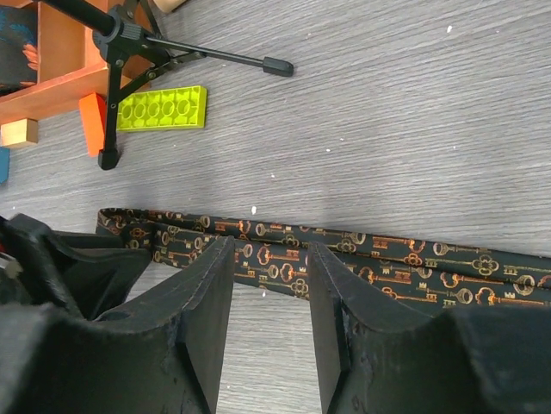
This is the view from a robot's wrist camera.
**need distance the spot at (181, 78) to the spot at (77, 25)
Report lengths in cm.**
14.4 cm

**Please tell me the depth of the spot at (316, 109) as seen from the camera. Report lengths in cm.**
26.2 cm

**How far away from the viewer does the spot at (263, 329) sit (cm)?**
27.0 cm

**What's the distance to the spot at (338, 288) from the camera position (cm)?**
9.4 cm

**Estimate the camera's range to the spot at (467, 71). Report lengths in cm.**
22.0 cm

